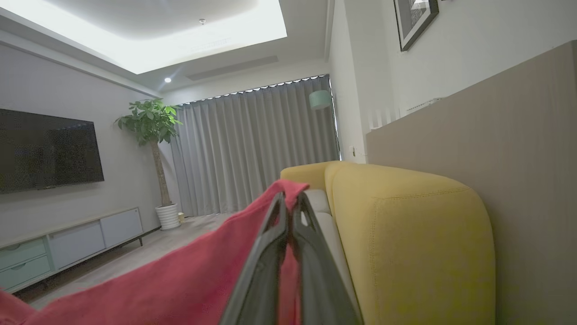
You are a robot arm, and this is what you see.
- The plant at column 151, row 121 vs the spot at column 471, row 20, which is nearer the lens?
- the spot at column 471, row 20
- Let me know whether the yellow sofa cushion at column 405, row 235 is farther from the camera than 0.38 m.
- yes
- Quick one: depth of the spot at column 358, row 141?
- 2.05 m
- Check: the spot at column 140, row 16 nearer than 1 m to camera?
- no
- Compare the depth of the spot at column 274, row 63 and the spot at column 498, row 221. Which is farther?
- the spot at column 274, row 63
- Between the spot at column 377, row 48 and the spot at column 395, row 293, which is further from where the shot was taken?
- the spot at column 377, row 48
